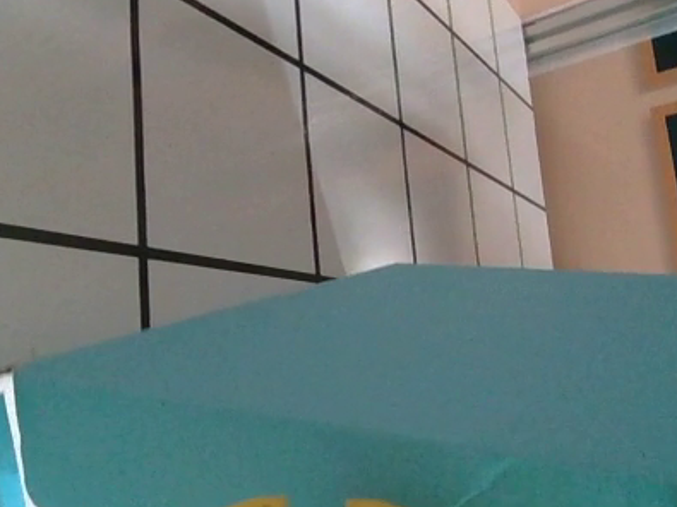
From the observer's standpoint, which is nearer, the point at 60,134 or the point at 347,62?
the point at 60,134

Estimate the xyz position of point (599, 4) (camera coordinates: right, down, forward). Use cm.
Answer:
(24.5, -23.5, 65.9)

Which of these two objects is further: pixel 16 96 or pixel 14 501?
pixel 16 96

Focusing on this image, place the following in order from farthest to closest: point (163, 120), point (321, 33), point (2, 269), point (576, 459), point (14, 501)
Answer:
point (321, 33), point (163, 120), point (2, 269), point (14, 501), point (576, 459)

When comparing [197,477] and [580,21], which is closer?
[197,477]

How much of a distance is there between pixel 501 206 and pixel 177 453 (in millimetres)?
449

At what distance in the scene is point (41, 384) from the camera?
13.4 centimetres

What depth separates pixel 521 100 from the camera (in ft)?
2.099

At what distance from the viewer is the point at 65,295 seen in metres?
0.187

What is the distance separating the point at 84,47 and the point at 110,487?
0.460ft

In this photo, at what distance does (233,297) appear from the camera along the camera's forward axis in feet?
0.816

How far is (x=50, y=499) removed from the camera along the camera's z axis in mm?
138

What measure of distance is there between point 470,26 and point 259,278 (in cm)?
36.3

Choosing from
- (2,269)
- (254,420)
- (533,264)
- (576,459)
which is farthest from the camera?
(533,264)

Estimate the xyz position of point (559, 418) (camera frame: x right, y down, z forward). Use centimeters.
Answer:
(3.3, 2.5, 10.2)

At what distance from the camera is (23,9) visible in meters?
0.191

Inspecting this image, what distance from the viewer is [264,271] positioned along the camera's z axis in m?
0.266

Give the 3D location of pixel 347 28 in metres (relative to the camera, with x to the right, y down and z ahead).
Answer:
(0.004, -0.119, 0.363)

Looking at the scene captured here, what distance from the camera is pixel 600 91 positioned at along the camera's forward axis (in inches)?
26.70

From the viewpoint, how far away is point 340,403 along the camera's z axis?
0.113 meters

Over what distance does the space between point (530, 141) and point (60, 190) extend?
0.524 metres

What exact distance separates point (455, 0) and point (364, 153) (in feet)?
0.749

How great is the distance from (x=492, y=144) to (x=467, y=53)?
72 millimetres
